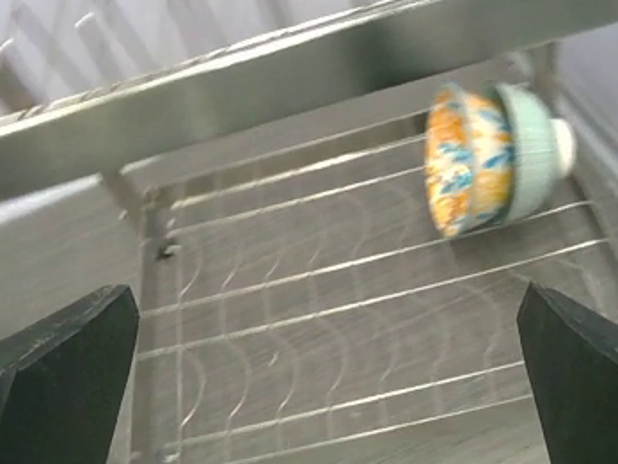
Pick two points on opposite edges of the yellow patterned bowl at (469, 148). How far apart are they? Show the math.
Actual size ~ 10.9 cm
Edges: (468, 93), (468, 230)
Size in the image = 230 - 93 = 137 px
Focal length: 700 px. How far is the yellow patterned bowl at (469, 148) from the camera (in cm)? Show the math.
Depth = focal length * actual size / size in the image = 700 * 10.9 / 137 = 55.7 cm
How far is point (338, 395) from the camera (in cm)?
54.9
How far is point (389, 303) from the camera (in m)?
0.59
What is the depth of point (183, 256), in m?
0.68
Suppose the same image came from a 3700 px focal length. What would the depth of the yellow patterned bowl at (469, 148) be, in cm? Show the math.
Depth = focal length * actual size / size in the image = 3700 * 10.9 / 137 = 294.4 cm
